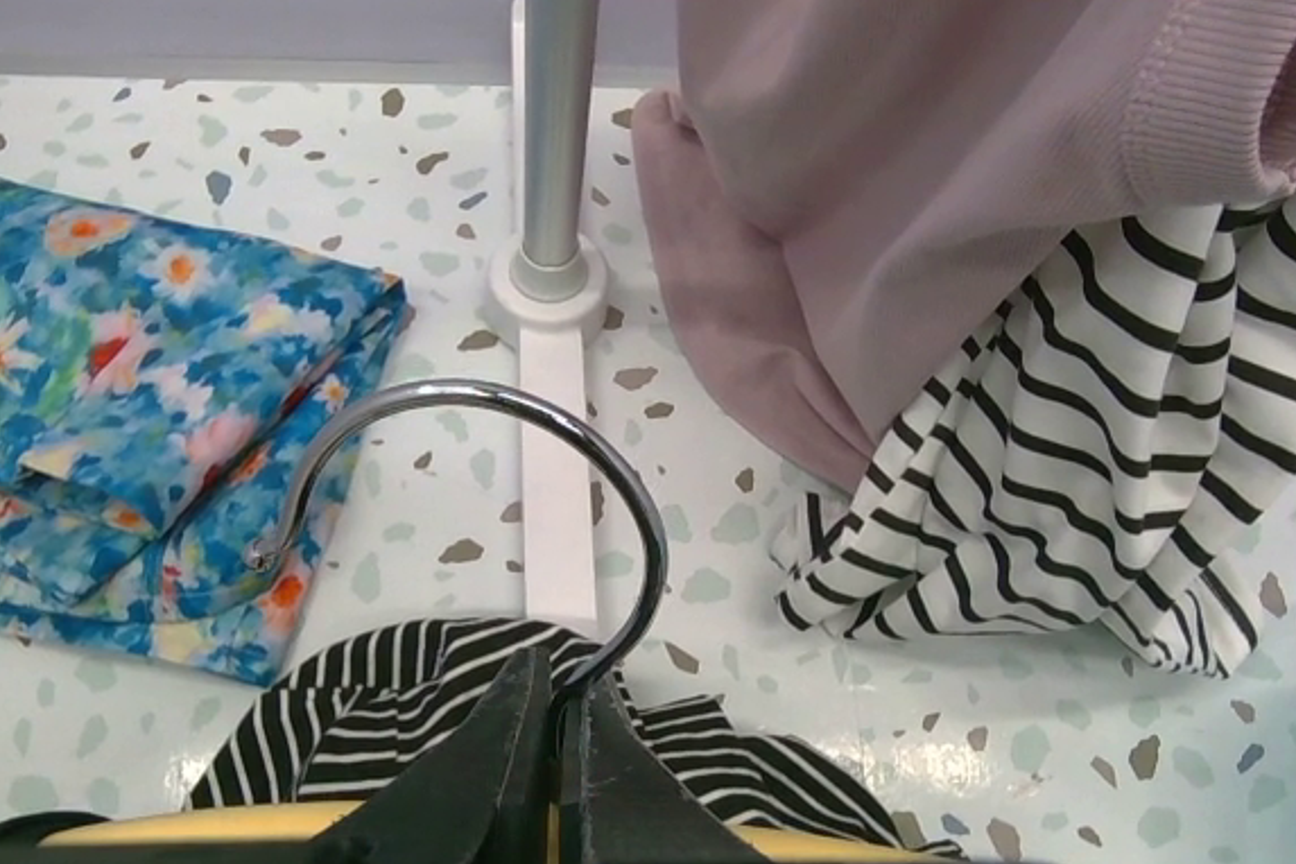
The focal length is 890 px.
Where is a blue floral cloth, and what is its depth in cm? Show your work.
Pixel: (107, 381)
Edges: (59, 640), (155, 219)
Apparent span = √((155 - 59)² + (640 - 219)²) = 432 px
Physical span ≈ 18.9 cm
Distance = focal length · physical span / apparent span = 890 · 18.9 / 432 = 38.9 cm
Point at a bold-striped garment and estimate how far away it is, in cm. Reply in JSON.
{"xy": [1073, 480], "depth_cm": 28.4}
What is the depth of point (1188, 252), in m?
0.224
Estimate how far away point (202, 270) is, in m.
0.386
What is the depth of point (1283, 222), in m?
0.226
